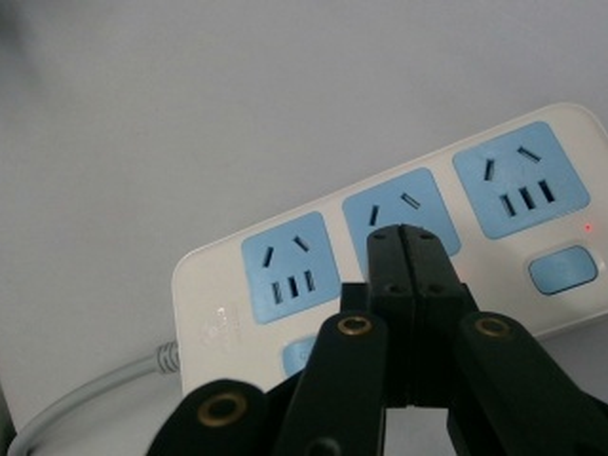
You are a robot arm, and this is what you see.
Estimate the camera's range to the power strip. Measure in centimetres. approx. 13.0 centimetres
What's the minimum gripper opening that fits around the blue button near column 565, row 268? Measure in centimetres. approx. 1.0 centimetres
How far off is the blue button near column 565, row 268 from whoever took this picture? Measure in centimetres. approx. 12.1 centimetres
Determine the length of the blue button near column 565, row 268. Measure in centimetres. approx. 1.7 centimetres
